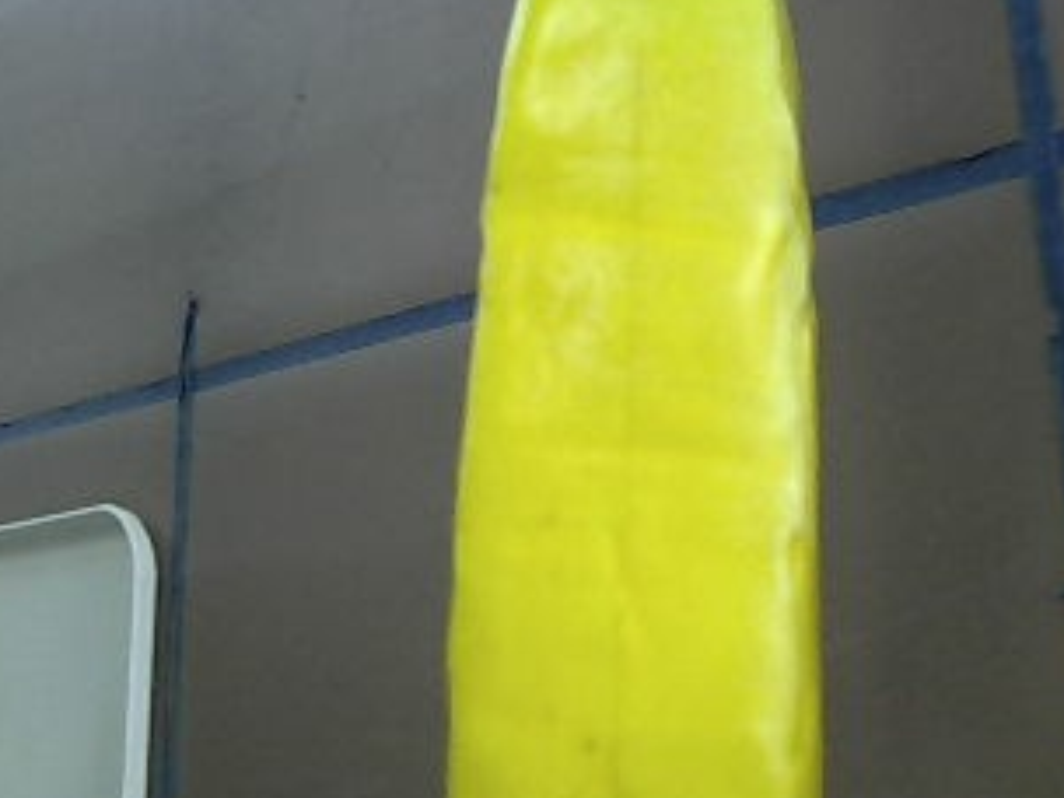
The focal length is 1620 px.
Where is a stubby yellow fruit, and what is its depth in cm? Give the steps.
Pixel: (631, 638)
Edge pixels: (463, 453), (813, 453)
Size in pixels = 813 - 463 = 350 px
Actual size ≈ 2.8 cm
Distance = focal length × actual size / size in pixels = 1620 × 2.8 / 350 = 13.0 cm
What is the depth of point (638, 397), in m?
0.125
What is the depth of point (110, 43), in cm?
81.2
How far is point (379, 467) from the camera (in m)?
0.592
